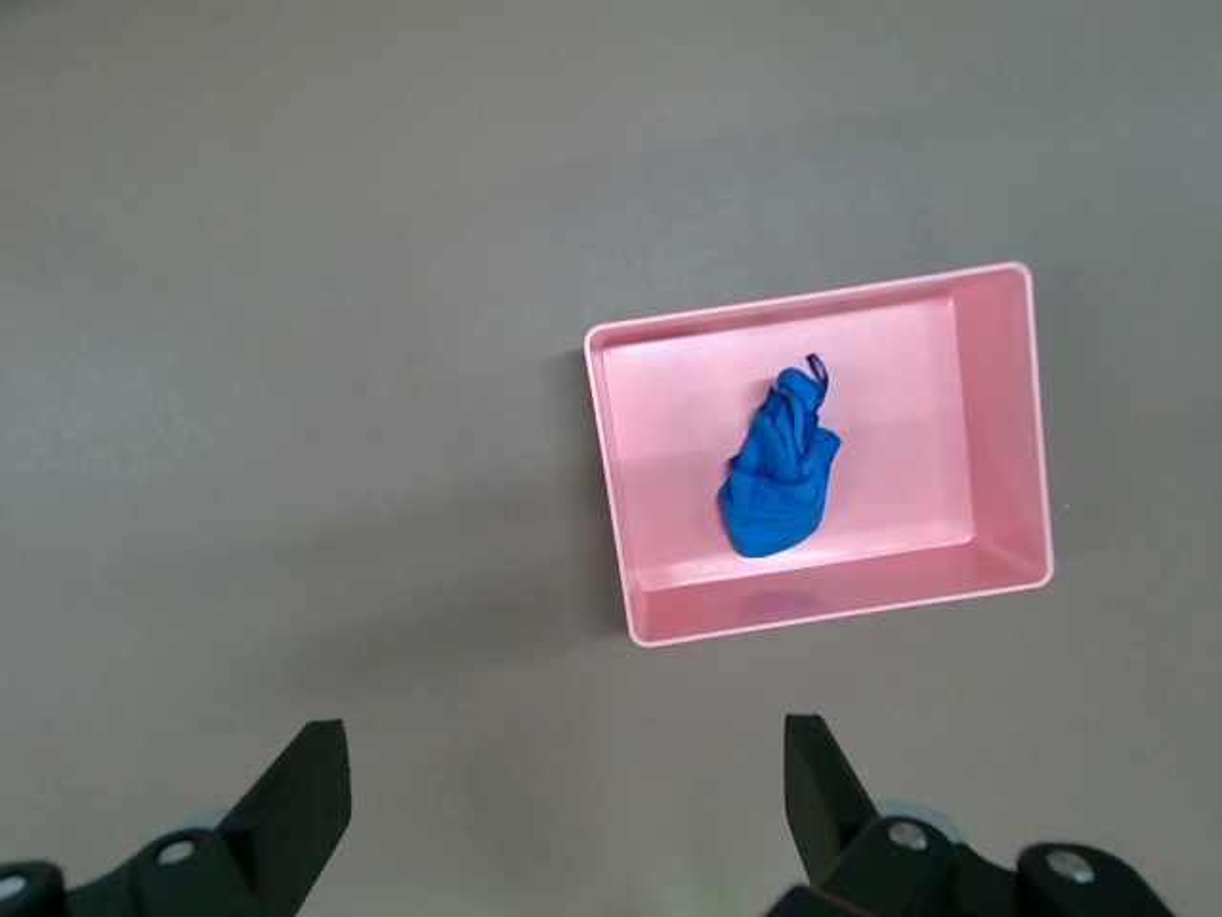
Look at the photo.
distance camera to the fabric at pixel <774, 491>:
61.0 cm
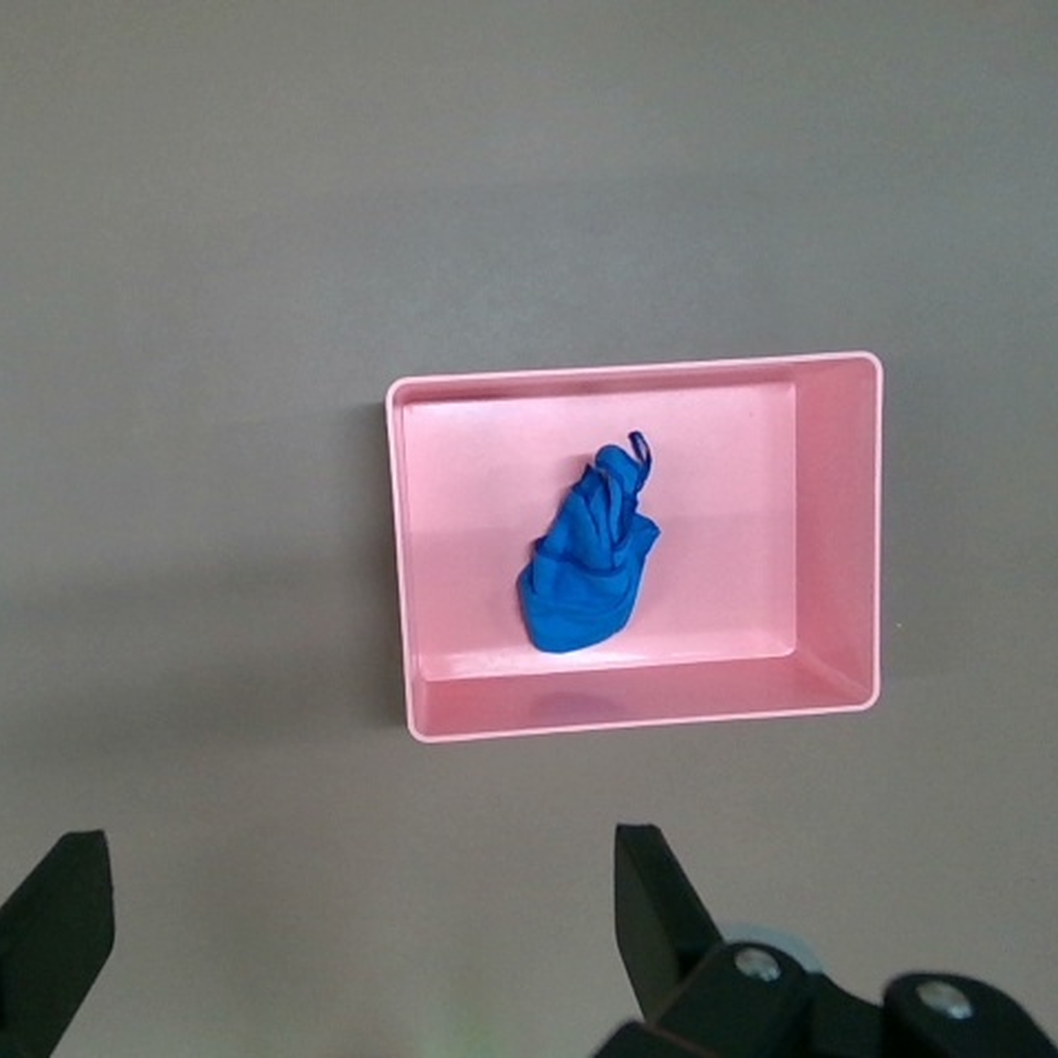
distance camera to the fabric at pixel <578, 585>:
63.3 cm
